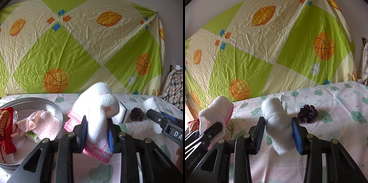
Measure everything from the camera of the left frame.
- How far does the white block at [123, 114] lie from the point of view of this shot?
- ~24.8 cm
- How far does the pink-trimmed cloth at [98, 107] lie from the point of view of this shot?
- ~9.6 cm
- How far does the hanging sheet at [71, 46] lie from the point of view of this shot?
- ~37.9 cm
